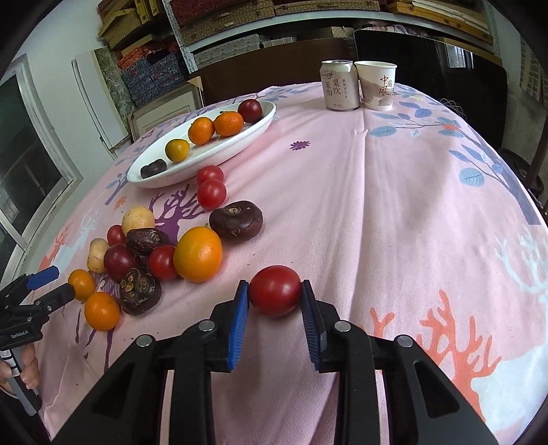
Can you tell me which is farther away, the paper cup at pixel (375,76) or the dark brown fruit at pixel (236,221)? the paper cup
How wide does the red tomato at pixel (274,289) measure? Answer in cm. 2.7 cm
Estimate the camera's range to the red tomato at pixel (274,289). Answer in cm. 10.7 cm
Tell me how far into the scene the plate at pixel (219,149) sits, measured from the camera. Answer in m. 0.203 m
